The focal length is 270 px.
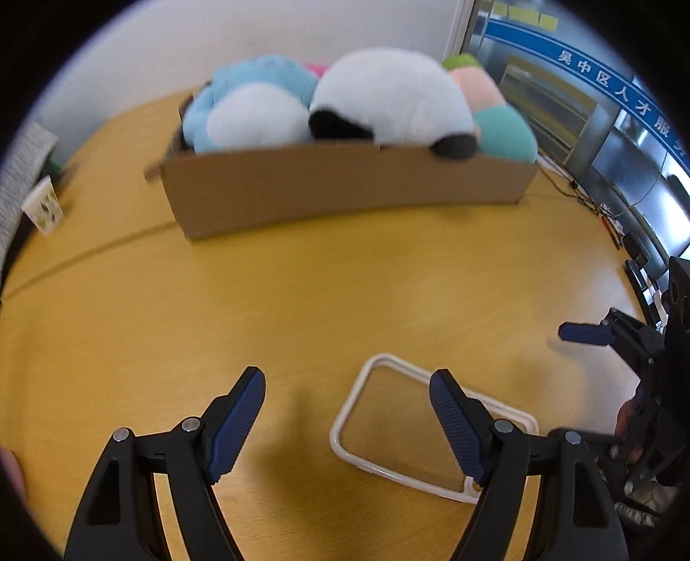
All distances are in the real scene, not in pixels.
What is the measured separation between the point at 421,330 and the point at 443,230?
0.402ft

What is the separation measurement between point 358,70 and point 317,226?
0.146 metres

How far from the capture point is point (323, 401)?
15.5cm

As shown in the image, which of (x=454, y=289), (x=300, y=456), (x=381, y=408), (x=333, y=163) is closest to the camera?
(x=300, y=456)

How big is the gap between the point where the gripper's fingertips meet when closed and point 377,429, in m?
0.053

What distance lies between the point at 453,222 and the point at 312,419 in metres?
0.238

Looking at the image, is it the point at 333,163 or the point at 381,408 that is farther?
the point at 333,163

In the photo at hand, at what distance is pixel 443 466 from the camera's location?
0.138 meters

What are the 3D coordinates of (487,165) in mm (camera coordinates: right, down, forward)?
(149, -141, 226)

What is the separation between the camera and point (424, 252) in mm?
233

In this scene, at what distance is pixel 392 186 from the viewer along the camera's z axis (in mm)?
224

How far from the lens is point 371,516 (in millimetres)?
118

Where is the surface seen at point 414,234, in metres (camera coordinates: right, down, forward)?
(0.065, -0.061, 0.243)

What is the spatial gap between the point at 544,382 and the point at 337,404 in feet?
0.590

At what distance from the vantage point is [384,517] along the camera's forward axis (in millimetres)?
118

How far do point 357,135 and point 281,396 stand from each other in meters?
0.196

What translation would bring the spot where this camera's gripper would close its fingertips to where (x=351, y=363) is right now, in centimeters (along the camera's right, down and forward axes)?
(0.4, 0.8, 4.0)

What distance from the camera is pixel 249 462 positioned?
128 millimetres

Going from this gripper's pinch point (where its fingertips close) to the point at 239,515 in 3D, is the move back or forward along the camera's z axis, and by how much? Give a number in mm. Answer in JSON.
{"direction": "back", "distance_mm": 23}

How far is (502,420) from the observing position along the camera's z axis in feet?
0.235

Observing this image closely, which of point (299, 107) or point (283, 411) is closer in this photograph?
point (283, 411)

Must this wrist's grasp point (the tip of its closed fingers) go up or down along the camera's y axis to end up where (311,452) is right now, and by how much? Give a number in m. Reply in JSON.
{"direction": "down", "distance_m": 0.056}

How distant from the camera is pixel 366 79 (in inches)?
6.05

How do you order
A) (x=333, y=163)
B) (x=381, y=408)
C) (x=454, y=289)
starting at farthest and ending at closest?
(x=454, y=289), (x=333, y=163), (x=381, y=408)

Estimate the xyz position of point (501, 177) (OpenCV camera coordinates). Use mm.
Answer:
(183, -144, 251)

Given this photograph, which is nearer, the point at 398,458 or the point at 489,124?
the point at 398,458

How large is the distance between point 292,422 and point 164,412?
0.292ft
